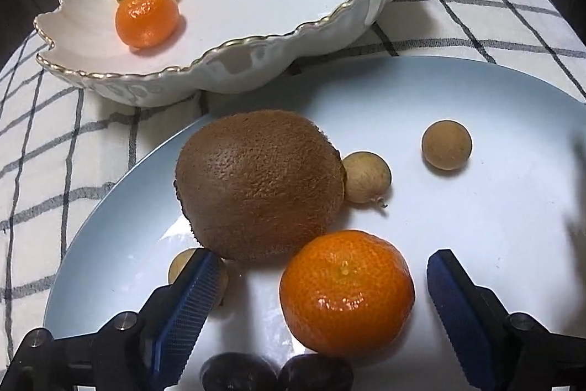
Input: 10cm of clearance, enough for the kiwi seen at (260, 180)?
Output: yes
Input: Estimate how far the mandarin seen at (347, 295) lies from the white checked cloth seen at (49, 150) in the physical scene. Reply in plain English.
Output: The vector from the white checked cloth seen at (49, 150) to the mandarin seen at (347, 295) has a length of 23.4cm.
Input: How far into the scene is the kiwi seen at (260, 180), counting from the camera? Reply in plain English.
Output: The kiwi seen at (260, 180) lies at roughly 10.8cm from the camera.
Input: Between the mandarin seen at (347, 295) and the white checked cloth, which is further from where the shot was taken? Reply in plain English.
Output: Given the white checked cloth and the mandarin seen at (347, 295), the farther one from the lens is the white checked cloth.
